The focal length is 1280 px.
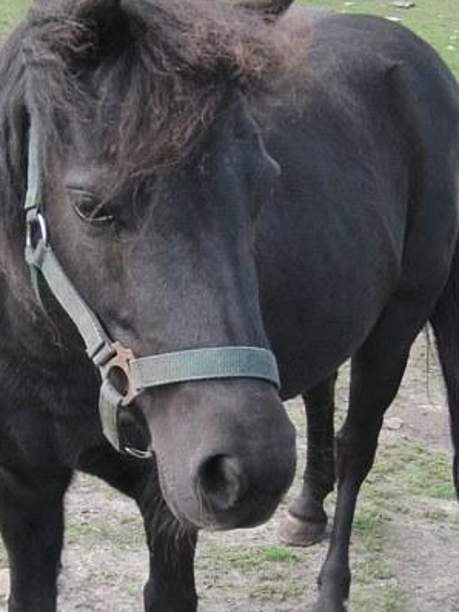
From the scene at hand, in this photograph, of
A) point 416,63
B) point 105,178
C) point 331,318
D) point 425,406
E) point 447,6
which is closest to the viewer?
point 105,178

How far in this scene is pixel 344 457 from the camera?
3.75 metres

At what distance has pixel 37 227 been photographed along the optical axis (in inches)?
85.1

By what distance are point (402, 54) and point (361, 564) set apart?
1.53 metres

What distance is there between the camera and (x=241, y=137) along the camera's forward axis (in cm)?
210

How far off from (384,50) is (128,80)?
173 centimetres

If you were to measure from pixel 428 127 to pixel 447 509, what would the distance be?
1355mm

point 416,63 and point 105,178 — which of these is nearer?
point 105,178

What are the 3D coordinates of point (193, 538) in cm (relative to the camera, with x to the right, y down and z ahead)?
(-8, 52, 282)

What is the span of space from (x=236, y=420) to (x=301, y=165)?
1.30 meters

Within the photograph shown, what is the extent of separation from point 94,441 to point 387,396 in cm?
139

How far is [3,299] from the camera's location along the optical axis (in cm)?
255

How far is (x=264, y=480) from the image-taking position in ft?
6.25

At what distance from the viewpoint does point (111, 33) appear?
6.72 ft

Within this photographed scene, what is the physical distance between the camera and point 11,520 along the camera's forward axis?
111 inches

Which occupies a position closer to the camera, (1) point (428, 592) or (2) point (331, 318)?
(2) point (331, 318)

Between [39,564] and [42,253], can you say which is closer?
[42,253]

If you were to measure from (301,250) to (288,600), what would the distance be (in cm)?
124

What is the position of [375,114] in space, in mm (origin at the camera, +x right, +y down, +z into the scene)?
(382, -502, 3453)

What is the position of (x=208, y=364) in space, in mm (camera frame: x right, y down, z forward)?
(-31, 88, 1921)

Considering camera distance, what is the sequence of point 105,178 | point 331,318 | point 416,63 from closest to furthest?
point 105,178
point 331,318
point 416,63

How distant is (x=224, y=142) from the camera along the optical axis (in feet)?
6.72

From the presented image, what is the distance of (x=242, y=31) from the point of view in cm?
205
